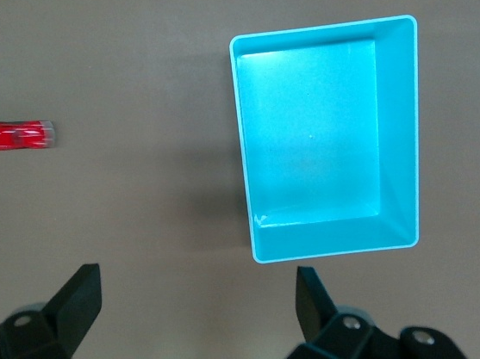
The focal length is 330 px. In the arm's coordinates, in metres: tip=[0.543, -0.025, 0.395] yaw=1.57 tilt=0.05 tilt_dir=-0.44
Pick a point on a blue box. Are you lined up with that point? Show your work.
Blue box: at (326, 94)
Going straight down, the gripper lands at: (219, 152)
Error right in the image ≈ 0.173 m
Error up in the image ≈ 0.094 m
Image right, in the arm's axes = (cos(yaw), sin(yaw)) = (cos(1.57), sin(1.57)) = (0.001, 1.000)
Image up, in the arm's axes = (-sin(yaw), cos(yaw)) = (-1.000, 0.001)
Move = error right × image right + error up × image up = 0.173 × (0.001, 1.000) + 0.094 × (-1.000, 0.001) = (-0.094, 0.173) m
Target = tip + move = (0.543, -0.025) + (-0.094, 0.173) = (0.449, 0.148) m
Distance to move = √((-0.094)² + 0.173²) = 0.197 m
Lined up (within 0.02 m)? 0.197 ≥ 0.02, so no
